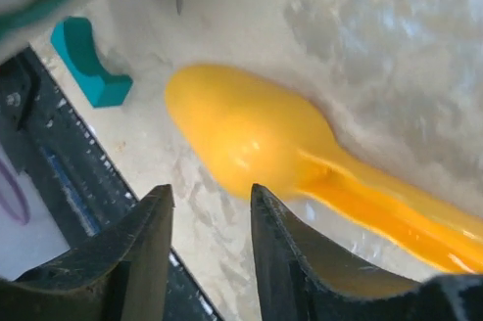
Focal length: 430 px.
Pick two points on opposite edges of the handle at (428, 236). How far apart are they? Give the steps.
True size ≈ 2.6 cm
Edges: (418, 257), (445, 203)
Size in pixels = √((445 - 418)² + (257 - 203)²) = 60 px
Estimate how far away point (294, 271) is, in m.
0.078
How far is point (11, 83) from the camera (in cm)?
41.4
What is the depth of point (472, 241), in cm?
16.3
